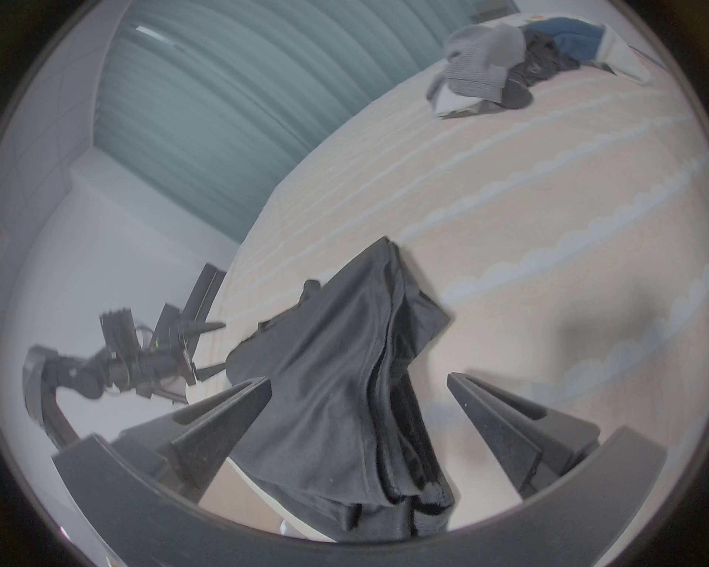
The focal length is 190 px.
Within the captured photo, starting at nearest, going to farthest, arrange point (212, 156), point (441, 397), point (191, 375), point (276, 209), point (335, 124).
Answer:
point (441, 397), point (191, 375), point (276, 209), point (335, 124), point (212, 156)

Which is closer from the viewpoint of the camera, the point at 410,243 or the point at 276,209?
the point at 410,243

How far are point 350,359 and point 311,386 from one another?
0.045 metres

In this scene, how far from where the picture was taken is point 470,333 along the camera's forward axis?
0.346 ft

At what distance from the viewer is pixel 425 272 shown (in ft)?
0.486

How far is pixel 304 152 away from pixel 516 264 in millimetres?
1670

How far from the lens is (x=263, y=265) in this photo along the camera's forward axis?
0.464 m

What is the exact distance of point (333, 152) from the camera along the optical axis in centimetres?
59.8

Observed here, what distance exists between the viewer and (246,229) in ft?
6.844

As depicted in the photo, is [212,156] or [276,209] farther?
[212,156]

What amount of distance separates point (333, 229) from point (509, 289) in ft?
0.809

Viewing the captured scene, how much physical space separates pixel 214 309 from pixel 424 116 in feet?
3.156

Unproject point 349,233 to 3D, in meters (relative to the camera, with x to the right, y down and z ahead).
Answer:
(-0.006, -0.067, 0.251)

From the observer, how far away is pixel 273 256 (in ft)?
1.411

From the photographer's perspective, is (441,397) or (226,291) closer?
(441,397)

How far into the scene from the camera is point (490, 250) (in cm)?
11.8

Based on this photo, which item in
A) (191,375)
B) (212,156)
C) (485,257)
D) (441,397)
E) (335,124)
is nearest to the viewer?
(441,397)

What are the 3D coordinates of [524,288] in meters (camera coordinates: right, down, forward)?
(0.103, 0.002, 0.093)

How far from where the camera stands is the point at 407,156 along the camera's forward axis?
0.251 meters

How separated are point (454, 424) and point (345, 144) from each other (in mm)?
722

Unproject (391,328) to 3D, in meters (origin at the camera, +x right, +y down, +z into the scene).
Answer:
(0.025, 0.029, 0.123)

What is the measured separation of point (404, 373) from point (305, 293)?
146 millimetres

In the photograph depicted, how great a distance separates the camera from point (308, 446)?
12.0 cm
